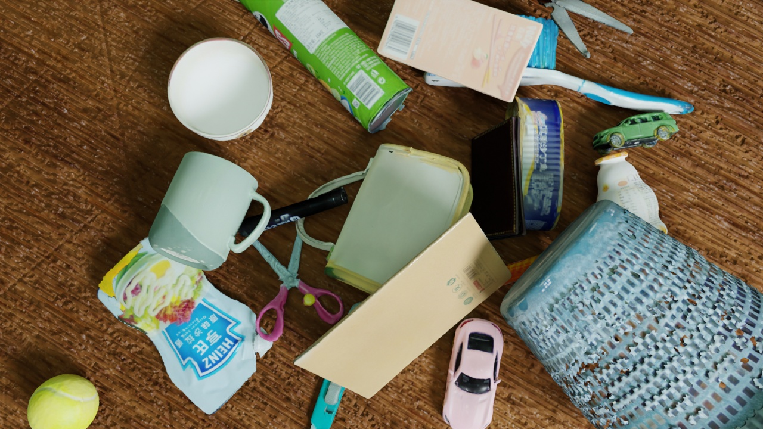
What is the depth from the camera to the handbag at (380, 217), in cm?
60.6
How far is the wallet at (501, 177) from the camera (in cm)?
58.7
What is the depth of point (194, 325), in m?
0.581
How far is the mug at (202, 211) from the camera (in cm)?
58.1
